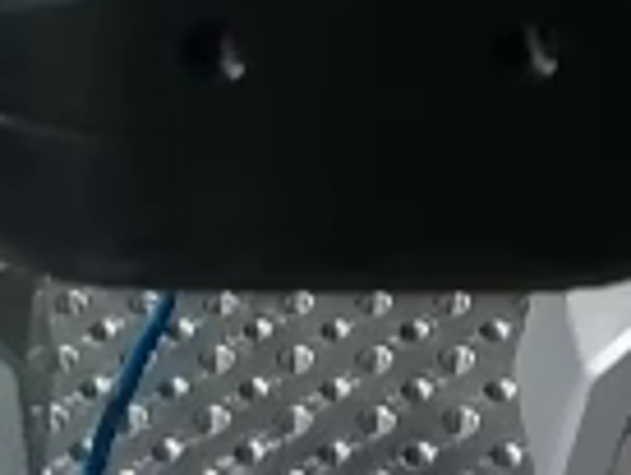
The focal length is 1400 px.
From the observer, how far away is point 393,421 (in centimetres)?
33.8

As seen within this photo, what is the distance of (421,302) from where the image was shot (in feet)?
1.197

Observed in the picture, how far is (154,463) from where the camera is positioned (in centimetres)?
32.8

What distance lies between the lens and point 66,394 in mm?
343
